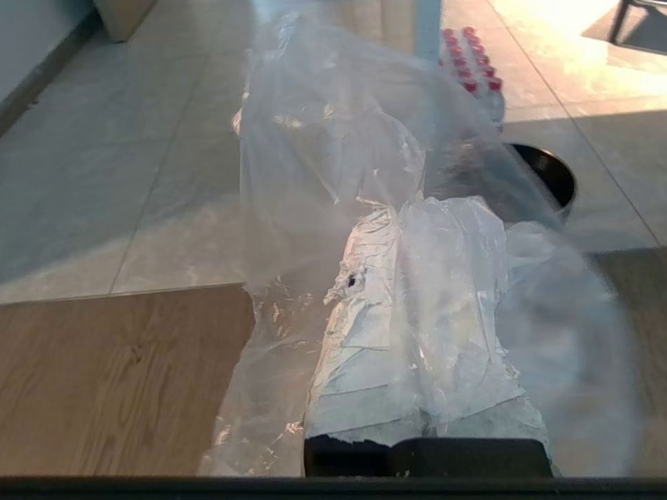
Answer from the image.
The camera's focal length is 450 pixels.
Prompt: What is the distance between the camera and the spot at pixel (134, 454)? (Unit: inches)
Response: The camera is 30.2 inches from the spot at pixel (134, 454).

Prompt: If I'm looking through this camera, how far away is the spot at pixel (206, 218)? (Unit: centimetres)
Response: The depth is 116.0 centimetres.

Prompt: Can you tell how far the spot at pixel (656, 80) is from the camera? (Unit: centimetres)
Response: Estimated at 140.6 centimetres.

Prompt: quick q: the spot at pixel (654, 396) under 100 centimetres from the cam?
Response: yes

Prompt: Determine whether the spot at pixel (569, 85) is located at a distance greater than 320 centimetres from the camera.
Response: no

